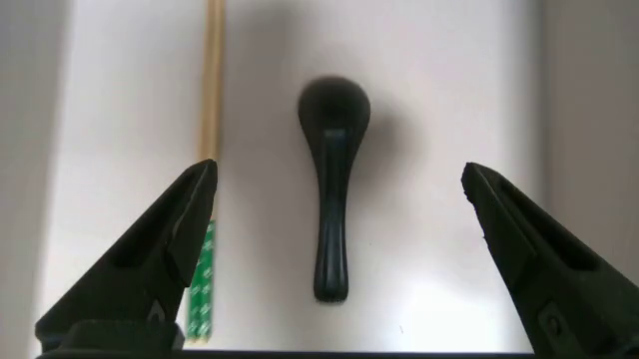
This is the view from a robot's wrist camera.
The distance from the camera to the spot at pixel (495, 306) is 19.9 centimeters.
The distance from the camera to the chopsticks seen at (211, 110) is 21.1 centimeters.
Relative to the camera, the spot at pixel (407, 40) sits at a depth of 21.7 centimeters.
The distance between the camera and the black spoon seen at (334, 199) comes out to 19.5 centimeters.
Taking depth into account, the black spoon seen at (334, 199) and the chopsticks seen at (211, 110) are 10.0 centimeters apart.
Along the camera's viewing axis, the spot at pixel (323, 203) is 19.7 centimeters out.
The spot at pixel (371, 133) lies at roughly 21.2 centimeters from the camera.
